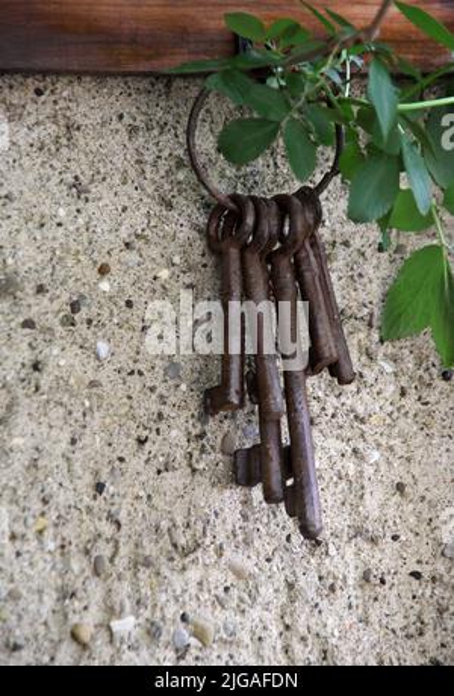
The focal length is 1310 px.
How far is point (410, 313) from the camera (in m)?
0.537
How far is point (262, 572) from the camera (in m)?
0.542
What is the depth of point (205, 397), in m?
0.552
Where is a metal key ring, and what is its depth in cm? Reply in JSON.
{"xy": [212, 186], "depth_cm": 54.9}
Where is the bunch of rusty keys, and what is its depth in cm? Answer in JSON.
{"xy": [279, 276], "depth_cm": 54.7}
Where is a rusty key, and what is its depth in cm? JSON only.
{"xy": [297, 371], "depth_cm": 54.0}
